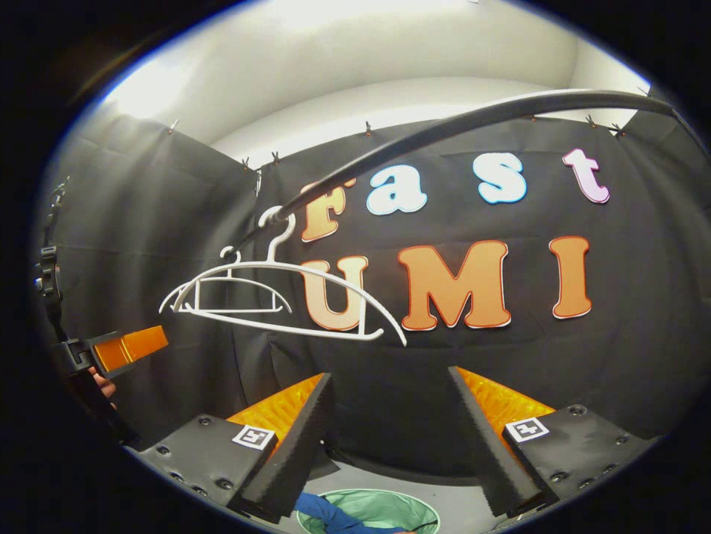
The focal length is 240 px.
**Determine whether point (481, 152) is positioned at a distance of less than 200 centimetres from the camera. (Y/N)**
Y

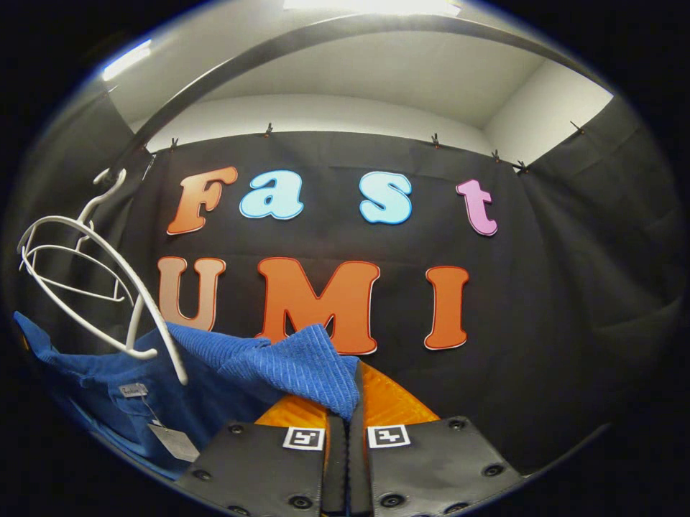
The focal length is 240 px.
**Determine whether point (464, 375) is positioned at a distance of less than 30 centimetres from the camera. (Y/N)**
N

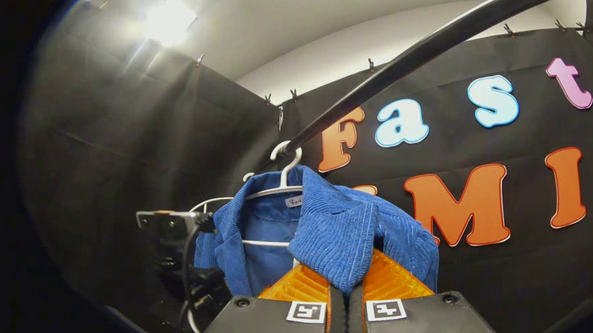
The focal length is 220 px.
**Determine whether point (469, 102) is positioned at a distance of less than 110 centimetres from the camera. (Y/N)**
Y

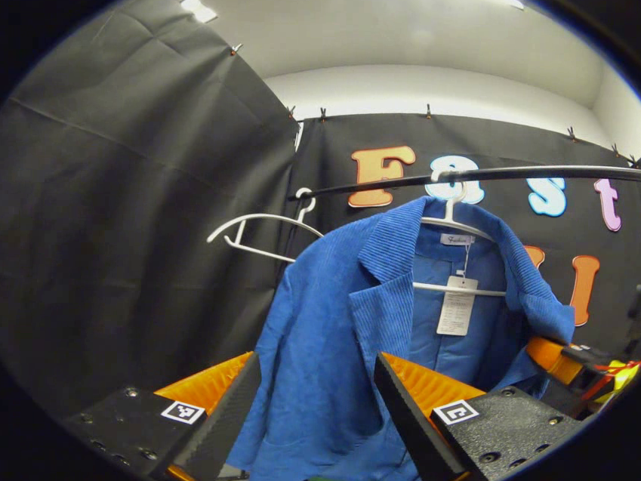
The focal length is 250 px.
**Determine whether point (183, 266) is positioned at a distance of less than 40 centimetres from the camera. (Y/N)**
N

